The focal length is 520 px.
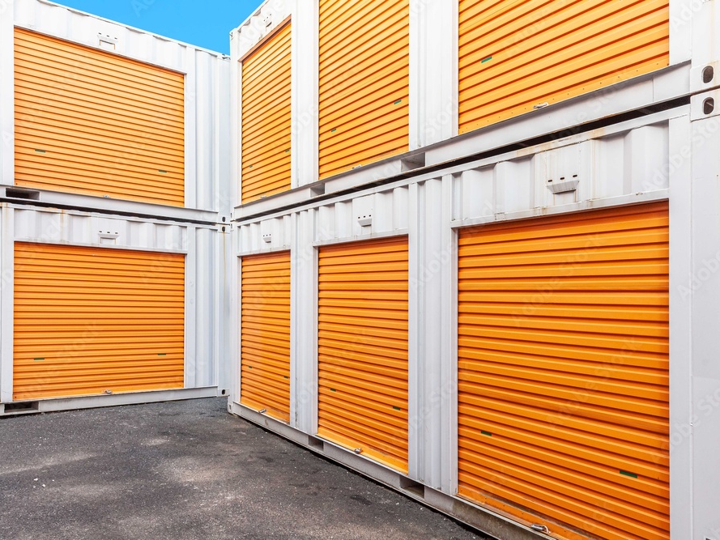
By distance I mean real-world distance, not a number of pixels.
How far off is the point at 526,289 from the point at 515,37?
2094 mm

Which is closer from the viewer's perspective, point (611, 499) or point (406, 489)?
point (611, 499)

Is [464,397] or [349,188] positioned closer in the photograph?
[464,397]

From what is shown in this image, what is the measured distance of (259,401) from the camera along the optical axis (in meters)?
8.16

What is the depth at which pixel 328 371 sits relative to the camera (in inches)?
256

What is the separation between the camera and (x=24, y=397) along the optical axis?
28.4 feet

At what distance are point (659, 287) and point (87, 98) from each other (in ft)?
32.1

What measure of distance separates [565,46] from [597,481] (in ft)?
10.5

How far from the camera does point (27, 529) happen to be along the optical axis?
172 inches

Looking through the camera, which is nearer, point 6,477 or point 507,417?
point 507,417

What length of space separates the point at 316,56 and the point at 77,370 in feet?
22.4

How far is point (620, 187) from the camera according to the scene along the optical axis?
3.50 meters

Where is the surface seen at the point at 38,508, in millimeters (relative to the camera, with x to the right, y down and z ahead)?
(-2979, 2215, 4802)

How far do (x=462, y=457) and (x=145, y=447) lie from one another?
4461 millimetres

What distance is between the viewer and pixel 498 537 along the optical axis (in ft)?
13.7

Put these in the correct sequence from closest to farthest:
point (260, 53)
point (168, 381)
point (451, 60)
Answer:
1. point (451, 60)
2. point (260, 53)
3. point (168, 381)

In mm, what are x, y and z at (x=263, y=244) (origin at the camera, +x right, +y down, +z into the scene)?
(-1511, -392, 8105)

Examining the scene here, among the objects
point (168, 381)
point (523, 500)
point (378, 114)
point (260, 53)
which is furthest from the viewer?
point (168, 381)

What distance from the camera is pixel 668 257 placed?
128 inches

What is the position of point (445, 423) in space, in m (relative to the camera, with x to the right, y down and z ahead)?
(0.79, 1.41, 4.75)

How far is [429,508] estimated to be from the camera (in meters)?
4.90

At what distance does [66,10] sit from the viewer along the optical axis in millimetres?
9179

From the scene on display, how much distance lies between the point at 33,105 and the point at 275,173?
182 inches
